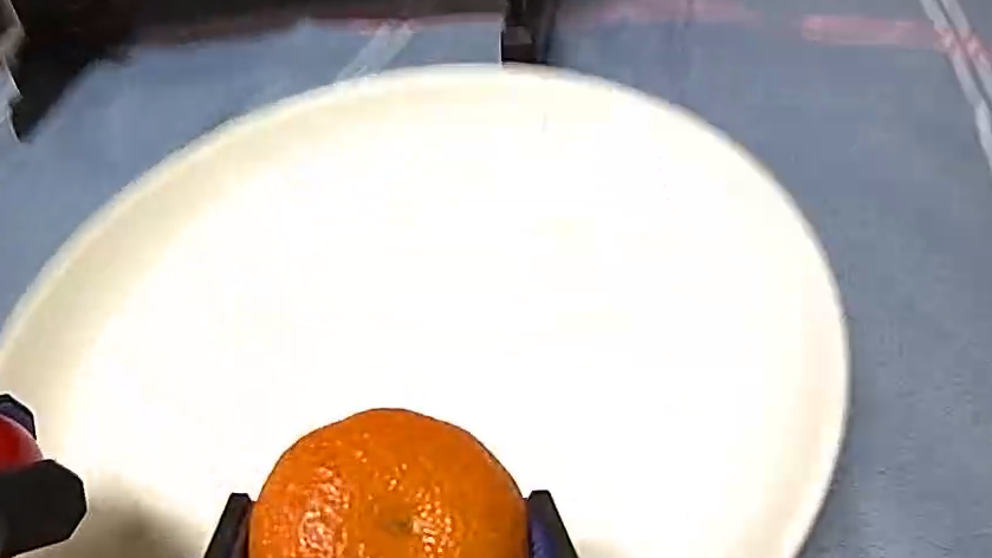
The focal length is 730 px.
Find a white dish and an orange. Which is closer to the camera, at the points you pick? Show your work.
White dish: pixel (545, 263), depth ≈ 23.3 cm
Orange: pixel (388, 539), depth ≈ 10.1 cm
Compare the depths: 10.1 < 23.3
Closer: orange
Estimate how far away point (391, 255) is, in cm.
25.3
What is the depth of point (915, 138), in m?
0.22
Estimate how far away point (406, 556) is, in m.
0.10
